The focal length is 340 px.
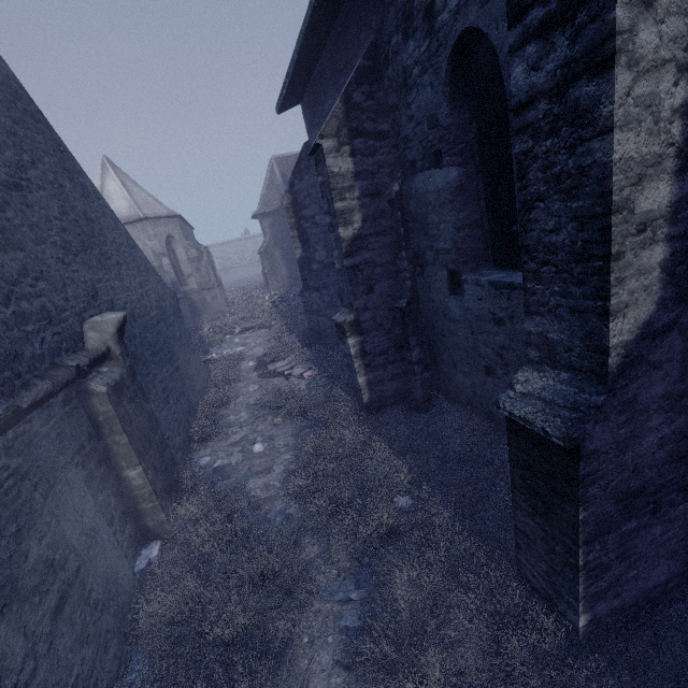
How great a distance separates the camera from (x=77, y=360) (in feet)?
14.0

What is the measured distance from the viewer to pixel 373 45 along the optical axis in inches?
204

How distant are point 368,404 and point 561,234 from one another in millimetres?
4859

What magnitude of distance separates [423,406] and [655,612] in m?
4.15

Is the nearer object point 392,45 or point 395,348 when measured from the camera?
point 392,45

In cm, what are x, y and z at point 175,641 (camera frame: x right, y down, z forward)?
(-165, 292, 338)

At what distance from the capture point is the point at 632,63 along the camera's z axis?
1.62m

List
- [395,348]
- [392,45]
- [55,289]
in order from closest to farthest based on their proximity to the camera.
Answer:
[55,289], [392,45], [395,348]

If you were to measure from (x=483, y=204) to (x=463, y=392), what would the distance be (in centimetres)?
295

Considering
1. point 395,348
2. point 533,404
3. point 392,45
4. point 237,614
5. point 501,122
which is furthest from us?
point 395,348

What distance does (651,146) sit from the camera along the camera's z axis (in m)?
1.75

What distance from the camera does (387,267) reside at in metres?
6.02

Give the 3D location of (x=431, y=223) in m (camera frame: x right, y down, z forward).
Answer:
(1.33, -1.83, 5.22)

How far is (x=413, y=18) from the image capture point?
4.29 meters

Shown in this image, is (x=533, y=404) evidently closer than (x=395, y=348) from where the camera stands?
Yes

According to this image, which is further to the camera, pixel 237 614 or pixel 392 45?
pixel 392 45

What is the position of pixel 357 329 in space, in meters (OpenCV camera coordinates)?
(0.24, -0.26, 6.09)

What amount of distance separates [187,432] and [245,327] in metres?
11.7

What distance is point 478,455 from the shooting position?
187 inches

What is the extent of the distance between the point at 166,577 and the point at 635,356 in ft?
16.8

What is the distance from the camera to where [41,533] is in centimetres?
290

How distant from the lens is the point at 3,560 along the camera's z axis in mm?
2455

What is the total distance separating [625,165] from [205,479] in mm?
6662
